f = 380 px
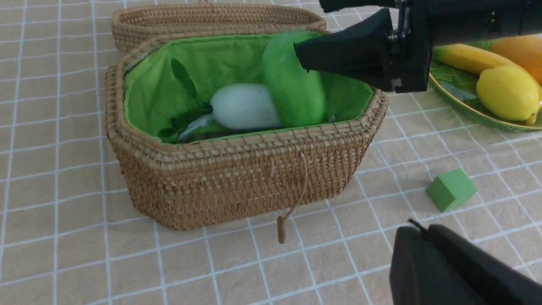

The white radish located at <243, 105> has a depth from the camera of 42.3 centimeters.
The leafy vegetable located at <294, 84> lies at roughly 38.3 centimeters from the camera.
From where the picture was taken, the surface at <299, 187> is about 38.8 centimeters away.
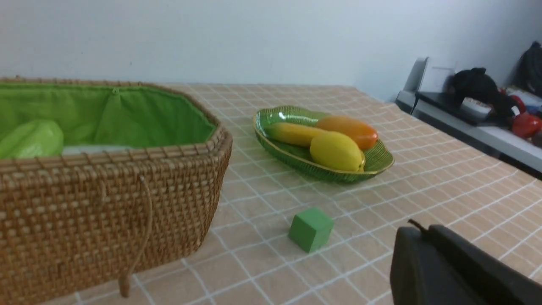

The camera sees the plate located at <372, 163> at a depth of 65.9 centimeters.
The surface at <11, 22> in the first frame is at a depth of 59.7 centimeters.
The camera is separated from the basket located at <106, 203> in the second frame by 29.2 centimeters.
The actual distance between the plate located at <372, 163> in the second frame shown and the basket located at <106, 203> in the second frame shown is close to 47.3 centimeters.
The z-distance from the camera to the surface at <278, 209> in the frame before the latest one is 41.6 centimeters.
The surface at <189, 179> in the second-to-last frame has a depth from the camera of 32.4 centimeters.
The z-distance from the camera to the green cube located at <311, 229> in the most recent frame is 44.7 centimeters.
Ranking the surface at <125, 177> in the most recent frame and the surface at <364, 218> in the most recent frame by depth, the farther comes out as the surface at <364, 218> in the most recent frame.
